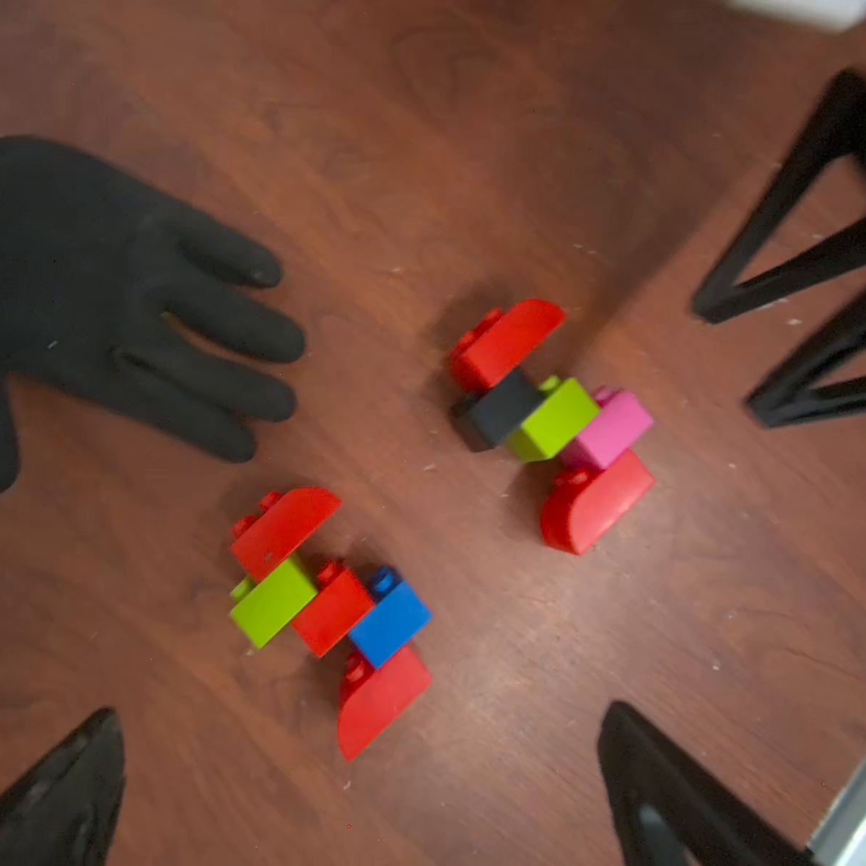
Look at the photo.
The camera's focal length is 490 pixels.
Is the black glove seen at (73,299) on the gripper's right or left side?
Left.

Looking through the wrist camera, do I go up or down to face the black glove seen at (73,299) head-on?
Up.

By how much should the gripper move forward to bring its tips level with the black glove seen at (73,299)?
15.2 cm.

